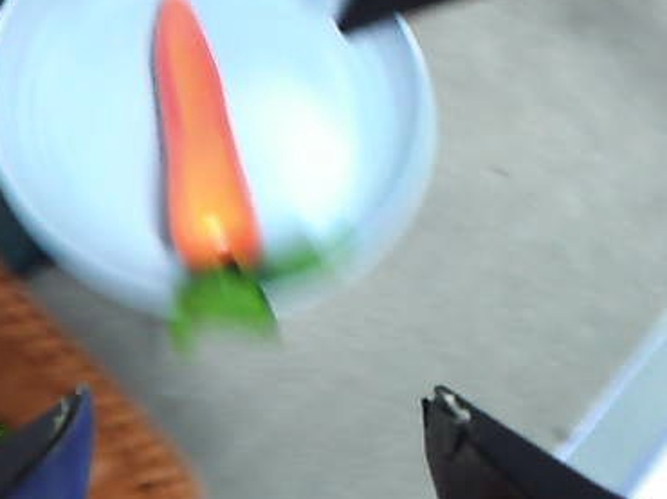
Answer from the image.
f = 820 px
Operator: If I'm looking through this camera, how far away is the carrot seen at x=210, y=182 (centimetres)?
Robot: 37.3 centimetres.
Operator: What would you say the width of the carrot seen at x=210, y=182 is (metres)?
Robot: Close to 0.032 metres.
